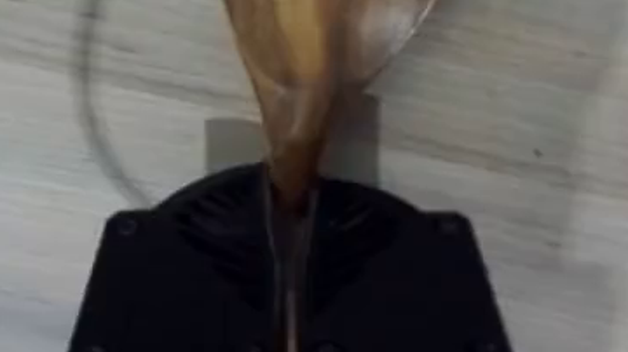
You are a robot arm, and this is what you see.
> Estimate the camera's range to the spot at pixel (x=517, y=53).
19.5 centimeters
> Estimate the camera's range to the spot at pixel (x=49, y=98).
20.4 centimeters
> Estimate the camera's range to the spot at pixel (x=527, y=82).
19.9 centimeters
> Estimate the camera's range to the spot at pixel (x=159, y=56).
19.7 centimeters
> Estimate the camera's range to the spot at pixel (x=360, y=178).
21.7 centimeters
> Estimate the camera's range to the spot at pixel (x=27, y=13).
19.2 centimeters
